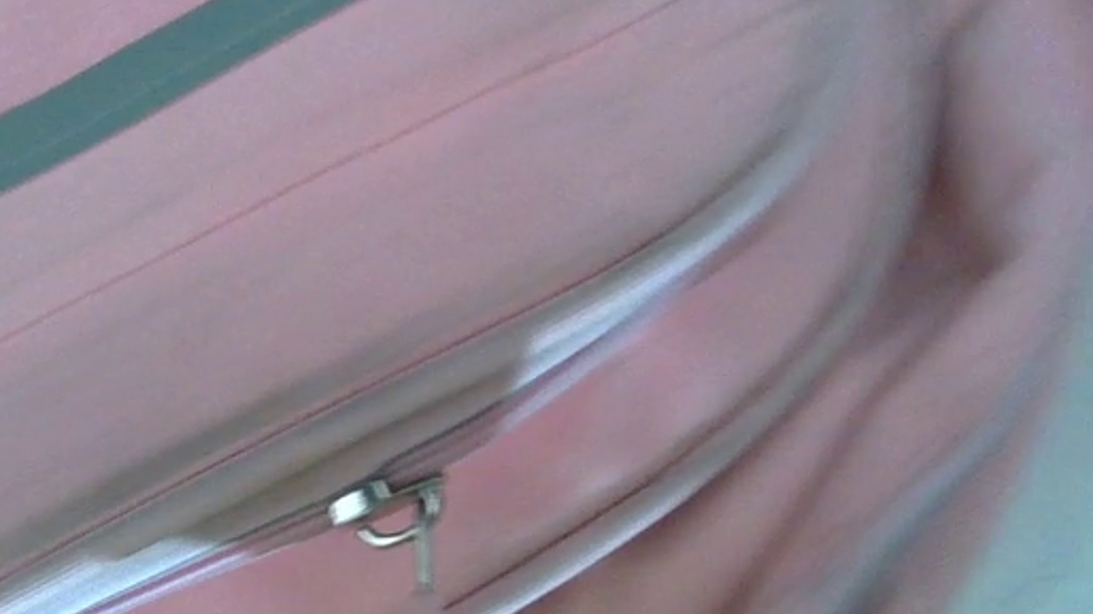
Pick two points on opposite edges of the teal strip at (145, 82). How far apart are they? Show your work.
True size ≈ 1.1 cm
Edge pixels: (128, 48), (159, 108)
Apparent size = √((159 − 128)² + (108 − 48)²) = 68 px
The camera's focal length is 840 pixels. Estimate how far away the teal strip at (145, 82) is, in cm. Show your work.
Depth = focal length × true size ÷ apparent size = 840 × 1.1 ÷ 68 = 13.6 cm
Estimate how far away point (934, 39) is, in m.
0.167
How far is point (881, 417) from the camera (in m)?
0.173
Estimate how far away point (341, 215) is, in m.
0.145
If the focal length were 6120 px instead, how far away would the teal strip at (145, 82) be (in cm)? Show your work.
Depth = focal length × true size ÷ apparent size = 6120 × 1.1 ÷ 68 = 99.0 cm
